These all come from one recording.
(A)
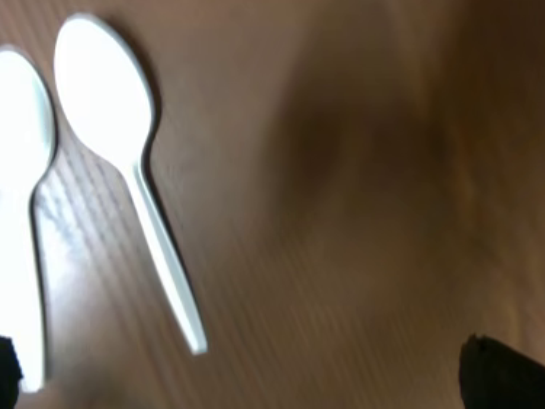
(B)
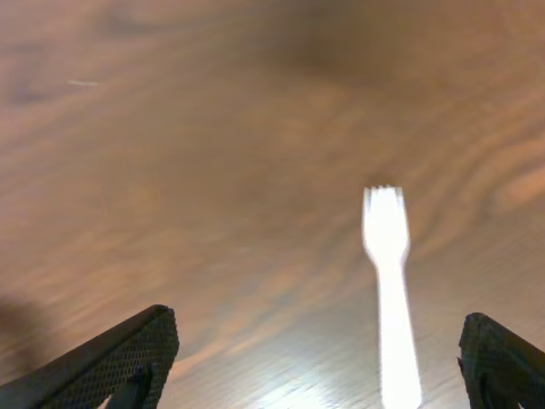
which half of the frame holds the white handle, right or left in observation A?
left
